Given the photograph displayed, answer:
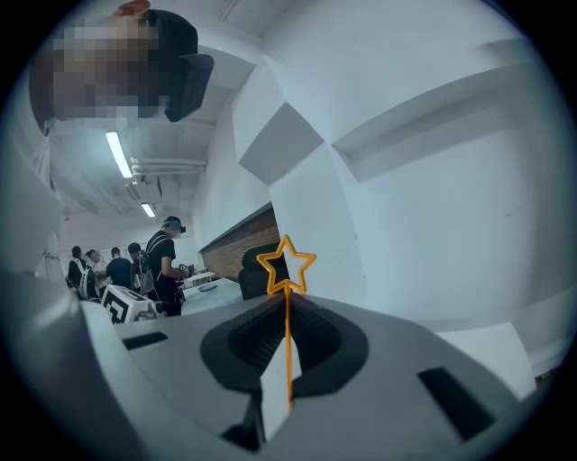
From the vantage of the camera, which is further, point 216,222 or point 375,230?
point 216,222

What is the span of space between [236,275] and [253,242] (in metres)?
0.91

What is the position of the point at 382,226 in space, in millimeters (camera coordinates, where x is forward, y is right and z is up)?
(493, 383, 9)

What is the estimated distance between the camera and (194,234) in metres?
4.31

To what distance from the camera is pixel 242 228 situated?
1516mm

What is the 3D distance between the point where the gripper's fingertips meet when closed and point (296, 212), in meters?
0.52

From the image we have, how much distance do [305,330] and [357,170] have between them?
629 mm

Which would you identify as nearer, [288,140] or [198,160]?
[288,140]

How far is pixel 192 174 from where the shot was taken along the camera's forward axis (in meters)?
2.60

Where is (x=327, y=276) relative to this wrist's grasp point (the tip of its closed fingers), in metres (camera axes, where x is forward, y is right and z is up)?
(0.414, 0.163, -0.142)

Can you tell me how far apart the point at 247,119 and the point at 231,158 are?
81.4cm

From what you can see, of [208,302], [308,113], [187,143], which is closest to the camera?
[308,113]

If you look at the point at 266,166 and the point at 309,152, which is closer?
the point at 309,152

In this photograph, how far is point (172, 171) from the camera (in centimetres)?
186.3

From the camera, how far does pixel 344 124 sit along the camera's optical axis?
0.40m

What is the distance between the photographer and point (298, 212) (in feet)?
1.95

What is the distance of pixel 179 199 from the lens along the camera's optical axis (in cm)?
336.2

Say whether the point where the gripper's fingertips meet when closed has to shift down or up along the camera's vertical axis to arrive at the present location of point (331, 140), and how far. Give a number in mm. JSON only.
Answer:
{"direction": "up", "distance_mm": 384}

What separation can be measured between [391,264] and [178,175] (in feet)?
12.15

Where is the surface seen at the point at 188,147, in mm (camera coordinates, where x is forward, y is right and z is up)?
(1842, -1735, 1416)

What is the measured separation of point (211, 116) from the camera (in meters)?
1.46

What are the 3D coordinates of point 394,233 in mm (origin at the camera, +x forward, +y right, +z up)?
(462, 419, -20)

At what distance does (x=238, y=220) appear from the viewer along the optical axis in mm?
1231

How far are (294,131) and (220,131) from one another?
167.2 cm

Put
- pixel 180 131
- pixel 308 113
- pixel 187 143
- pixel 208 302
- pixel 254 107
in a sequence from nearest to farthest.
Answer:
pixel 308 113 → pixel 254 107 → pixel 208 302 → pixel 180 131 → pixel 187 143

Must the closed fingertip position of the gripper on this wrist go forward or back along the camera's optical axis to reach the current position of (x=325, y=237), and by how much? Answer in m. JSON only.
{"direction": "forward", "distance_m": 0.400}

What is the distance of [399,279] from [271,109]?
0.84 metres
